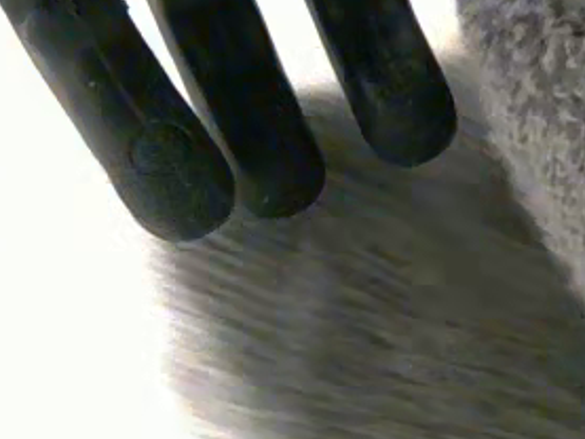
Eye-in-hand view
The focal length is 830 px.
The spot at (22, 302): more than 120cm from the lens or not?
no
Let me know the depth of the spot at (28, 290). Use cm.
I'd estimate 60.3cm.
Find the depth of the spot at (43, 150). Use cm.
The depth is 58.4cm.
